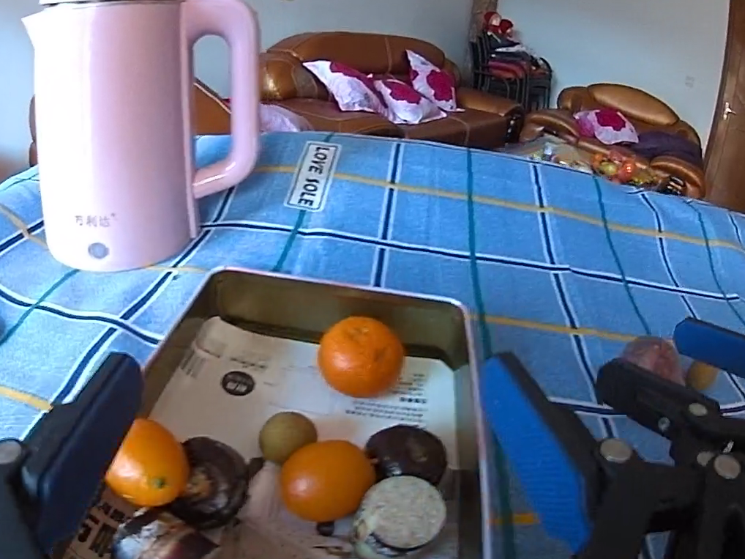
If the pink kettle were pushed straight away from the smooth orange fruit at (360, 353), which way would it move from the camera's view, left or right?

Left

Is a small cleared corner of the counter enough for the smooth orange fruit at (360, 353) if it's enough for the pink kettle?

Yes

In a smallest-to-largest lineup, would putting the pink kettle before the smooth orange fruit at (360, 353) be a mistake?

Yes

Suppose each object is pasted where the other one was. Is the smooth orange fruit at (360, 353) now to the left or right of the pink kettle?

Left

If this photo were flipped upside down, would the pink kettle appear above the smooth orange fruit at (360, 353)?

No

